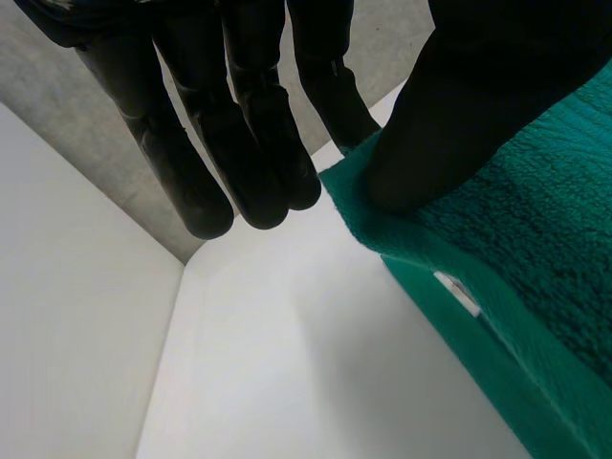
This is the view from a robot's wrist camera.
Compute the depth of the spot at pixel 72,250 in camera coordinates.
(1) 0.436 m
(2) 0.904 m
1
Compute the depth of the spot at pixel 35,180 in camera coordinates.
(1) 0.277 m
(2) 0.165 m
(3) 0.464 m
3
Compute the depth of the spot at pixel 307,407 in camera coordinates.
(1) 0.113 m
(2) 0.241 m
2
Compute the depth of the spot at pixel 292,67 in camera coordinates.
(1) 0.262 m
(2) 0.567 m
2
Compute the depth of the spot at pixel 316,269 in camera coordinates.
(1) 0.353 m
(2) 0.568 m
1
